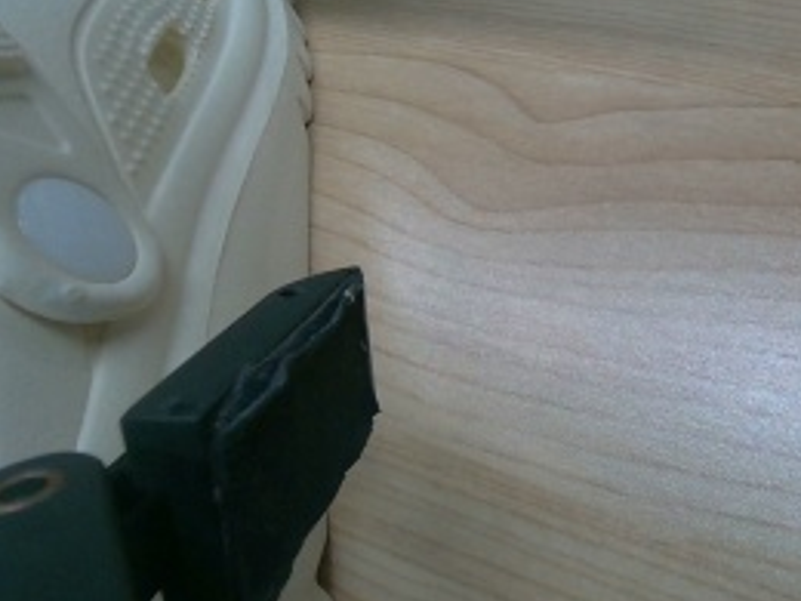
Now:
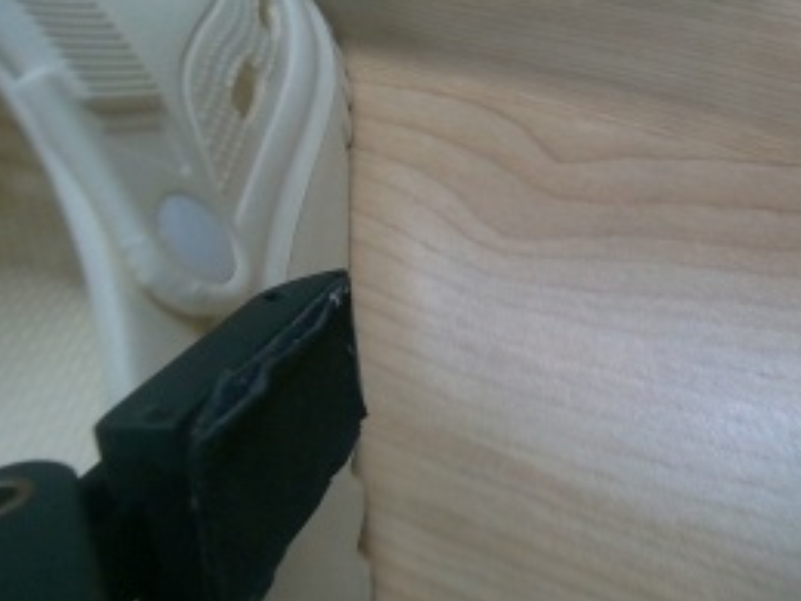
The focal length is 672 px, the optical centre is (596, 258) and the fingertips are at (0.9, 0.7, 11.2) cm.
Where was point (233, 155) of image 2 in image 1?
[148, 132]
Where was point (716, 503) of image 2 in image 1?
[735, 514]
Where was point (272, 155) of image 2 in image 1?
[203, 132]
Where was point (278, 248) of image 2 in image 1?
[208, 238]
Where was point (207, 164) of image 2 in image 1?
[110, 143]
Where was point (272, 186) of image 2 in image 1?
[203, 167]
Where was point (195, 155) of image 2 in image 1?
[86, 131]
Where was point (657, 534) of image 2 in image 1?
[666, 555]
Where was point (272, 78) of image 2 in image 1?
[206, 47]
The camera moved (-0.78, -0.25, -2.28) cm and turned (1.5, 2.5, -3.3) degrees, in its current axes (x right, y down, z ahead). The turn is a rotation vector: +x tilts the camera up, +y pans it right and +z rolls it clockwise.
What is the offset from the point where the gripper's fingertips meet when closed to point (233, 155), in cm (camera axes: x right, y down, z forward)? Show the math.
Match in image 1: (148, 132)
Lens distortion: small
With the camera's turn undone = (148, 132) rotated by (-1.5, -2.5, 3.3) degrees = (115, 120)
Parallax in x = 115 − 233 = -118 px
Pixels from centre = 115 − 596 = -481 px
Depth = (focal length × move right − pixels from centre × move ahead) ÷ parallax = (672 × (-0.78) − (-481) × (-2.28)) ÷ (-118) = (-524.16 − 1096.68) ÷ (-118) = -1620.84 ÷ (-118) = 13.7 cm
Right of the camera = (x − centre x) × depth ÷ focal length = (233 − 596) × 13.7 ÷ 672 = -7.4 cm
Down from the camera = (y − centre y) × depth ÷ focal length = (155 − 258) × 13.7 ÷ 672 = -2.1 cm
Offset = (right, down, depth) − fingertips = (-7.4, -2.1, 13.7) − (0.9, 0.7, 11.2) = (-8.3, -2.8, 2.5) cm
Between the fingers? no
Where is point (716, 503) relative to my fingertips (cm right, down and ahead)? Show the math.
Match in image 1: (735, 514)
Lens distortion: small
With the camera's turn undone = (735, 514) rotated by (-1.5, -2.5, 3.3) degrees = (691, 539)
Parallax in y = 539 − 503 = 36 px
Pixels from centre = 539 − 258 = 281 px
Depth = (focal length × move down − pixels from centre × move ahead) ÷ parallax = (672 × (-0.25) − 281 × (-2.28)) ÷ 36 = (-168 − (-640.68)) ÷ 36 = 472.68 ÷ 36 = 13.1 cm
Right of the camera = (x − centre x) × depth ÷ focal length = (716 − 596) × 13.1 ÷ 672 = 2.3 cm
Down from the camera = (y − centre y) × depth ÷ focal length = (503 − 258) × 13.1 ÷ 672 = 4.8 cm
Offset = (right, down, depth) − fingertips = (2.3, 4.8, 13.1) − (0.9, 0.7, 11.2) = (1.4, 4.1, 1.9) cm
Between the fingers? no
